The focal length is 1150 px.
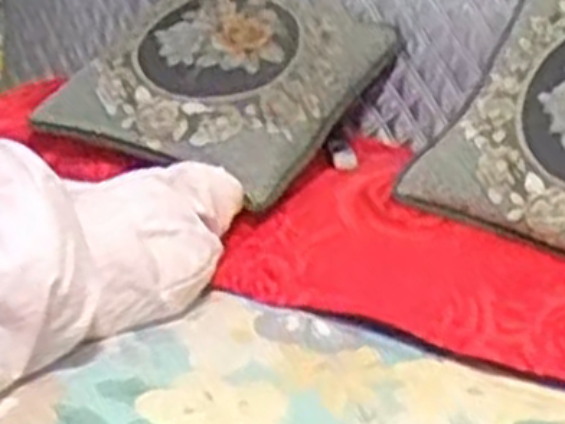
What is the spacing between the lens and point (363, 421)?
1.213 meters

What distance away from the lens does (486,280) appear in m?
1.416

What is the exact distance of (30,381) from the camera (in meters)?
1.165

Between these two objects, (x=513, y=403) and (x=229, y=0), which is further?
(x=229, y=0)

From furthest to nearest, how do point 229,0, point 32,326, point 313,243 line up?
point 229,0 > point 313,243 > point 32,326

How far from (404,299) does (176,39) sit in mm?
524

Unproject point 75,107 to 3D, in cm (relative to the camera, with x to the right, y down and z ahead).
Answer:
(-29.4, -14.9, 163.4)

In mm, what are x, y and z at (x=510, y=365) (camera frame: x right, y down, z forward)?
(266, 179, 1345)

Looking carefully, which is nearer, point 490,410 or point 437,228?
point 490,410

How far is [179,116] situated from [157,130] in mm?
39

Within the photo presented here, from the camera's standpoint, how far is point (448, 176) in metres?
1.501

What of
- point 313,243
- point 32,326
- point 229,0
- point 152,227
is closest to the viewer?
point 32,326

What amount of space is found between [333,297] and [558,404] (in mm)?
310

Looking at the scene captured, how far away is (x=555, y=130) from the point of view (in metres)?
1.482

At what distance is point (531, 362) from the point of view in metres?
1.344

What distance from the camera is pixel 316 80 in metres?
1.647

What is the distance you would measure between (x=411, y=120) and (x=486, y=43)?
158 mm

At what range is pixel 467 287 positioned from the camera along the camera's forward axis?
141.5cm

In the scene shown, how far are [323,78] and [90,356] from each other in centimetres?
59.3

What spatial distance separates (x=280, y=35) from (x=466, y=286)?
481 millimetres

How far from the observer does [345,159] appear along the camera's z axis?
169.1 cm

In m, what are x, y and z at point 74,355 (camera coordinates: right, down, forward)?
(-0.224, 0.154, 1.243)

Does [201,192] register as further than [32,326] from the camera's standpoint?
Yes
